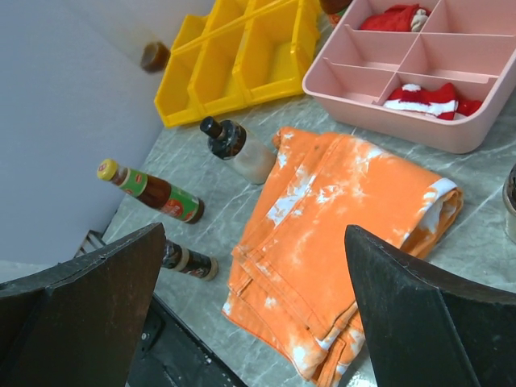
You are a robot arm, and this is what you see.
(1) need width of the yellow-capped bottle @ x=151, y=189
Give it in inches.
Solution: About 1.8 inches.
